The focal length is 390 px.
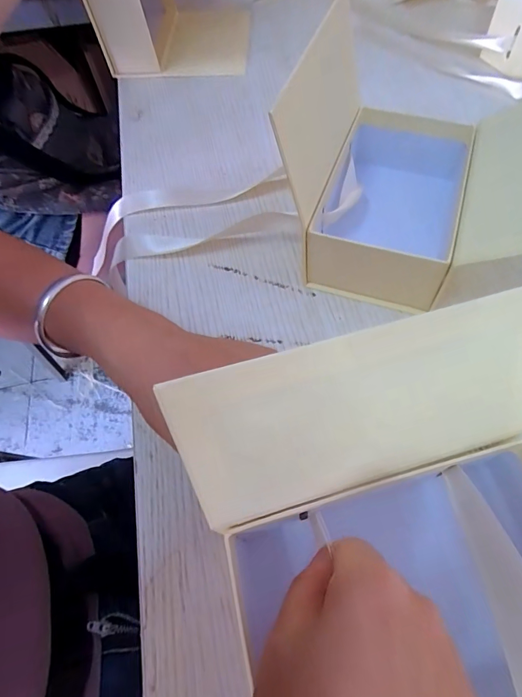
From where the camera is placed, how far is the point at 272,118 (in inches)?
7.93

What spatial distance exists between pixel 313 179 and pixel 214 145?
19.1 cm

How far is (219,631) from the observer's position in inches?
8.24

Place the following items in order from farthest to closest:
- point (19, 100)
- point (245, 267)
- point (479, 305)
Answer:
point (19, 100) → point (245, 267) → point (479, 305)

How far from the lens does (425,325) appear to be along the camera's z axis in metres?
0.148

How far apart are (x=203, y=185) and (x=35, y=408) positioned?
964mm

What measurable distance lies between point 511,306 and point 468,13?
0.629 meters

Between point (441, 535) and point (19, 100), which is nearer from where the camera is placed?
point (441, 535)

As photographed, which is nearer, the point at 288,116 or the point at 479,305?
the point at 479,305

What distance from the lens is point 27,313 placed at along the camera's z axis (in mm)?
261

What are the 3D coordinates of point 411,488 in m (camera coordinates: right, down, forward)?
(0.089, 0.082, 0.221)

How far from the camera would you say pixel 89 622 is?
302 mm

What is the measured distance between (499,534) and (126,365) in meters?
0.205

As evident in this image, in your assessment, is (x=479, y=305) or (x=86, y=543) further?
(x=86, y=543)

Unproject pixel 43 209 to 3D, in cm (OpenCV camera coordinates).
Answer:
(-31.9, -20.7, 62.5)

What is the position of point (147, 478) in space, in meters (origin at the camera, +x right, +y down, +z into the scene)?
(-0.068, 0.080, 0.250)

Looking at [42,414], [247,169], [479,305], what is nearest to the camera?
[479,305]

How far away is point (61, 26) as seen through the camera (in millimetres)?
740

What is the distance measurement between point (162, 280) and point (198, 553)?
0.675ft

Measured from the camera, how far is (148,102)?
17.78 inches

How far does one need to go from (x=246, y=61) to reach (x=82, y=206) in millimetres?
328

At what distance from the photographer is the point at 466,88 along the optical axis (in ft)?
1.396

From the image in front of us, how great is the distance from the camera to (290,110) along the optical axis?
0.216 m
